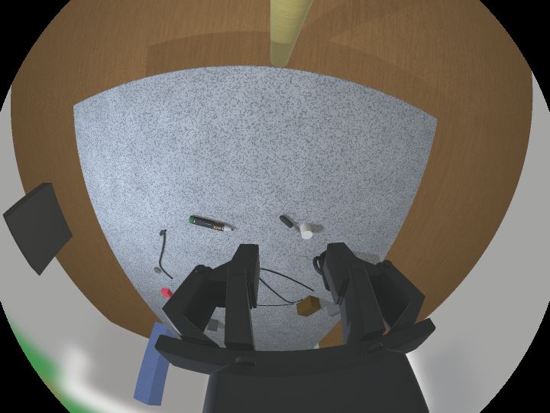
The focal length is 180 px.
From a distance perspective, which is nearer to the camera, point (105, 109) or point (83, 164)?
point (105, 109)

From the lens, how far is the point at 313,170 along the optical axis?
340 millimetres

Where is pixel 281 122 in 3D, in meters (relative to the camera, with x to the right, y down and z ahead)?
(0.011, -0.146, 0.294)

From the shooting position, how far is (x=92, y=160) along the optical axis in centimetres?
29.4

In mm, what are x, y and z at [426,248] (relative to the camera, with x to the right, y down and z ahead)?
(1641, 451, 1437)

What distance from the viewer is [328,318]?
675mm

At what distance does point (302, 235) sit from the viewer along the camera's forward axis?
1.250ft

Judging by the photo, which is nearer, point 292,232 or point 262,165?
point 262,165

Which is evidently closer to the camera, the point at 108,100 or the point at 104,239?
the point at 108,100

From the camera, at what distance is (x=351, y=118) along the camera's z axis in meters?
0.288

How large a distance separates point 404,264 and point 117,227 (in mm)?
2258

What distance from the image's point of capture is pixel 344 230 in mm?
417

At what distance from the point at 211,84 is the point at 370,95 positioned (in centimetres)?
29.0

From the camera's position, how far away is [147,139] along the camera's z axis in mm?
291

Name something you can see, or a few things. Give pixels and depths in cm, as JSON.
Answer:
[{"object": "key", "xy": [302, 259], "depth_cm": 45.7}, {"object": "marker", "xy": [209, 224], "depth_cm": 37.9}, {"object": "cap", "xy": [305, 231], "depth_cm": 37.6}, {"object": "block", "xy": [308, 306], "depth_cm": 53.0}, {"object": "plug", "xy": [289, 223], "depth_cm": 38.7}]

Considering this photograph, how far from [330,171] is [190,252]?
40.3cm

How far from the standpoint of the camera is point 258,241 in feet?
1.397

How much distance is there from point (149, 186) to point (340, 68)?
39.49 inches
